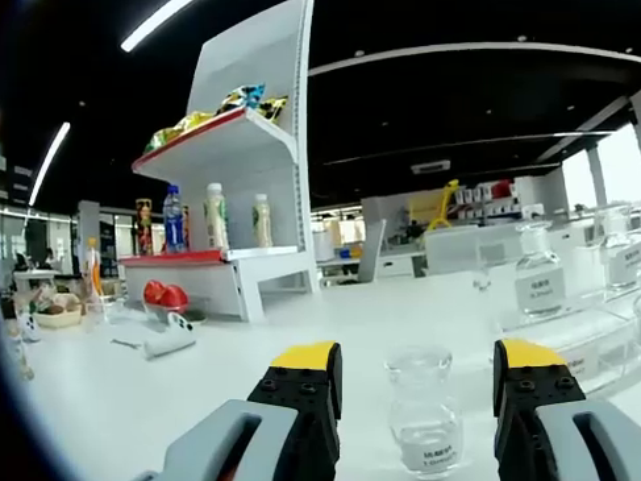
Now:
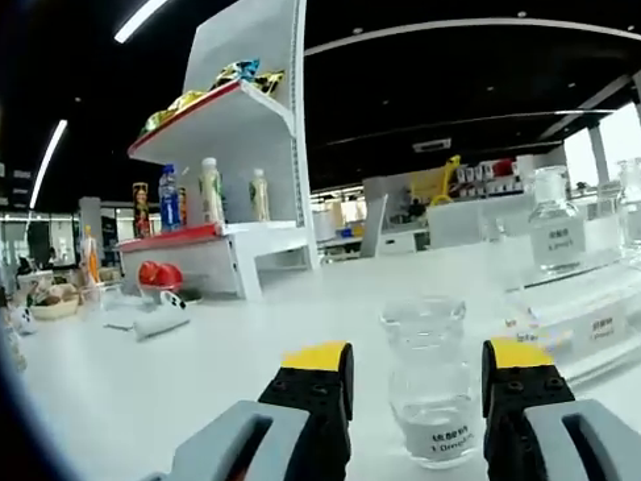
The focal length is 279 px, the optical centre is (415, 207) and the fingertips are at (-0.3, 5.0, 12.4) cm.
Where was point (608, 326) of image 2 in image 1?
[579, 365]
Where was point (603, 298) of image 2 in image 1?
[579, 339]
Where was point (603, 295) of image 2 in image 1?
[579, 337]
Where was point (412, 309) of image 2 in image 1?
[409, 358]
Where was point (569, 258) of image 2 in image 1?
[550, 304]
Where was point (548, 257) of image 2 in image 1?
[530, 303]
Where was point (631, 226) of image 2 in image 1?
[611, 271]
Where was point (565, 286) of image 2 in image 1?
[545, 329]
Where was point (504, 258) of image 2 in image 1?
[491, 303]
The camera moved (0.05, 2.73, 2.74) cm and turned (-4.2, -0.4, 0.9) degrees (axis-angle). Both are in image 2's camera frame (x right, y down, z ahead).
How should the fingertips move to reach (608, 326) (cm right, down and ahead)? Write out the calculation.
Same point in image 1: (579, 365)
Lens distortion: too large to triangulate
Depth by eye ≈ 14.4 cm
Right of the camera ≈ 13.2 cm
Down from the camera ≈ 8.1 cm
Offset = (right, down, depth) − fingertips = (13.2, 8.1, 14.4) − (-0.3, 5.0, 12.4) = (13.5, 3.1, 2.0) cm
Would closing now pinch that exact spot? no
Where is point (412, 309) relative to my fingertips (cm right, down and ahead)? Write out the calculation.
Same point in image 1: (409, 358)
Lens distortion: too large to triangulate
Depth by eye ≈ 11.6 cm
Right of the camera ≈ -0.1 cm
Down from the camera ≈ 4.5 cm
Offset = (right, down, depth) − fingertips = (-0.1, 4.5, 11.6) − (-0.3, 5.0, 12.4) = (0.2, -0.5, -0.8) cm
Would closing now pinch that exact spot? yes
